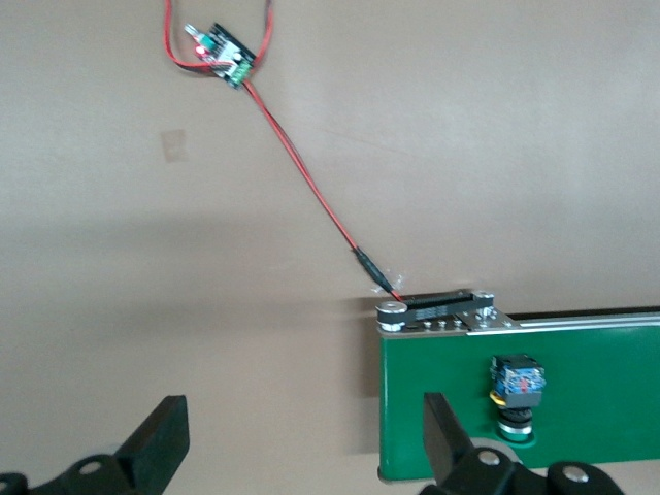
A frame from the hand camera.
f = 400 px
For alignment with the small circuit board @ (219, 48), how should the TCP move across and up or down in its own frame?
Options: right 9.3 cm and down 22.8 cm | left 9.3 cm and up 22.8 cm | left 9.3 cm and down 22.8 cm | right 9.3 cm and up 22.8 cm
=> left 9.3 cm and up 22.8 cm
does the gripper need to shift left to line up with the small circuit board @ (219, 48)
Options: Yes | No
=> Yes
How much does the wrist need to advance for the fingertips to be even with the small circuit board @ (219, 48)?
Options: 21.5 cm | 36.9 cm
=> 21.5 cm
